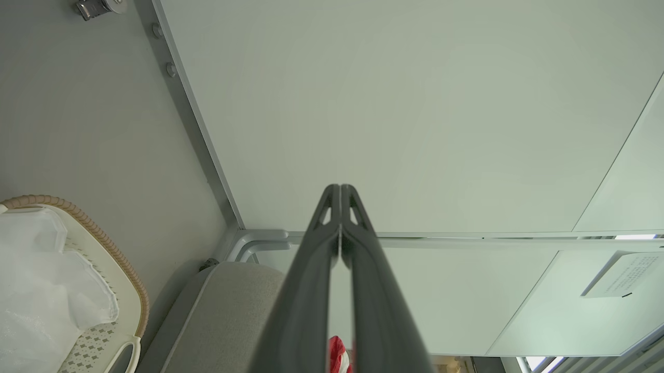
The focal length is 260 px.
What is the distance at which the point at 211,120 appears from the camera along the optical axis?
26.75 inches

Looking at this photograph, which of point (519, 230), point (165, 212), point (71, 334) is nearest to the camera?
point (71, 334)

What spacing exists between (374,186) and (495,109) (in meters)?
0.356

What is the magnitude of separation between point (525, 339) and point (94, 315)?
1558 millimetres

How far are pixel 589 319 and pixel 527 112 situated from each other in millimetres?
1063

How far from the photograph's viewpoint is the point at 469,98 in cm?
57.3

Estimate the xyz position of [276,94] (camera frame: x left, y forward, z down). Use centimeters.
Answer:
(13.7, 62.4, -20.4)

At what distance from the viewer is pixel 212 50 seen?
22.82 inches

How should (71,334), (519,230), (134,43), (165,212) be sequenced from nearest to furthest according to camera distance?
1. (71,334)
2. (134,43)
3. (165,212)
4. (519,230)

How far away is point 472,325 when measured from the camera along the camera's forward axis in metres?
1.078

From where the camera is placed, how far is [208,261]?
0.808 metres

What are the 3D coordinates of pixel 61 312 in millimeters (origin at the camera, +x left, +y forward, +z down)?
(419, 360, 212)

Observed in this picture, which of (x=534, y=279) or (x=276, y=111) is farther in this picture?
(x=534, y=279)

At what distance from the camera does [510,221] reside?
758 mm

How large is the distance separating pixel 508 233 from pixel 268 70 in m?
0.847

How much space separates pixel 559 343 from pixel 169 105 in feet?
6.033

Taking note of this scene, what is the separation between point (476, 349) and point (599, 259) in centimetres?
72.7

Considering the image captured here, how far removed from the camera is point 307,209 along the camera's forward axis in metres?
0.827

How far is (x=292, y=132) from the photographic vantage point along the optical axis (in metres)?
0.677

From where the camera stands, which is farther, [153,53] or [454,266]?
[454,266]

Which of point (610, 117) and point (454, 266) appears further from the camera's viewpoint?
point (454, 266)

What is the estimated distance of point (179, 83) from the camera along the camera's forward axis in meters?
0.695

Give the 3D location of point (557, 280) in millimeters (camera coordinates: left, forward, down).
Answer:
(-799, 861, 370)
